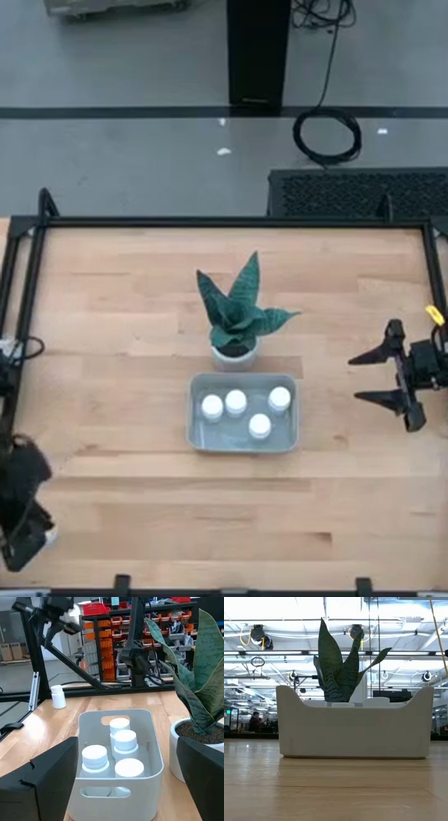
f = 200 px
> To center the gripper on the spiky green plant seen at (206, 731), go left or right?
right
> How far away along the pointing direction is the spiky green plant seen at (206, 731) from the gripper fingertips in mm? Leave out the unit.
174
